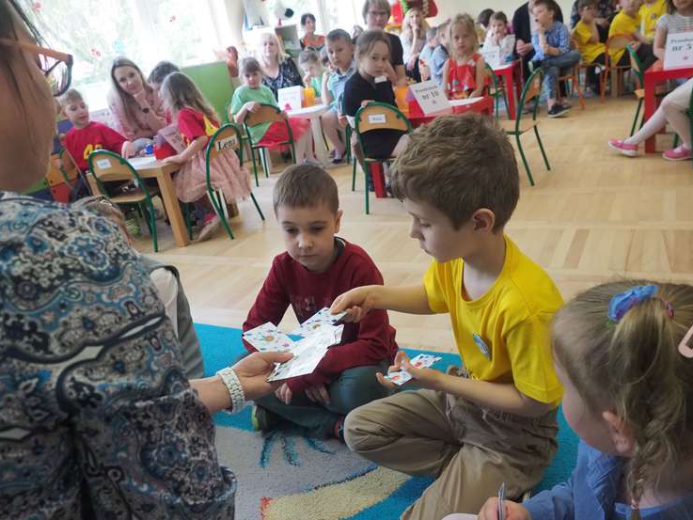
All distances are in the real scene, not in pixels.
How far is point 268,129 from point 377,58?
1842 mm

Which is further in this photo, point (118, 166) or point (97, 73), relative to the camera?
point (97, 73)

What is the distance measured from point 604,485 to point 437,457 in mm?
671

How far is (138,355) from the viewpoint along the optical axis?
0.60m

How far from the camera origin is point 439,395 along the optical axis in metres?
1.62

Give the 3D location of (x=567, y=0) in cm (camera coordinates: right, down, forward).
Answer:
(406, -476, 994)

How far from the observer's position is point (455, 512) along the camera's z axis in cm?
134

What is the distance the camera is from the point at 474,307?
1.34 meters

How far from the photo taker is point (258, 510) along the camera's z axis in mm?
1691

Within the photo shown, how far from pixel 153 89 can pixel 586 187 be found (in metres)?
3.82

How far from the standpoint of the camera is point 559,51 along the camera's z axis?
695cm

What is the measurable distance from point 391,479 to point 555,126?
5.47 m

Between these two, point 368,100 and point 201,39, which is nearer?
point 368,100

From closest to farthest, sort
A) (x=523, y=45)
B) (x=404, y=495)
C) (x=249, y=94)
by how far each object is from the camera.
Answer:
(x=404, y=495) → (x=249, y=94) → (x=523, y=45)

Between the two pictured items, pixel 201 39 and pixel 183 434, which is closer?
pixel 183 434

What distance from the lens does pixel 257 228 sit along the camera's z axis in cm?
456

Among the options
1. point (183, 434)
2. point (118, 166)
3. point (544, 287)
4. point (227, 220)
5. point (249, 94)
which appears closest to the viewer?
point (183, 434)

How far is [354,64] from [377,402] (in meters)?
4.57

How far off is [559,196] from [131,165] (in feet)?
10.3

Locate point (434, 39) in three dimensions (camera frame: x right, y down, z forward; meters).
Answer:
(1.05, -2.62, 6.42)

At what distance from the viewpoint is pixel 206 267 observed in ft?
12.7

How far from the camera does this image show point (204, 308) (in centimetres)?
320

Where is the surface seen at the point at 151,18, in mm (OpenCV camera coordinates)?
(-2452, -3045, 6871)
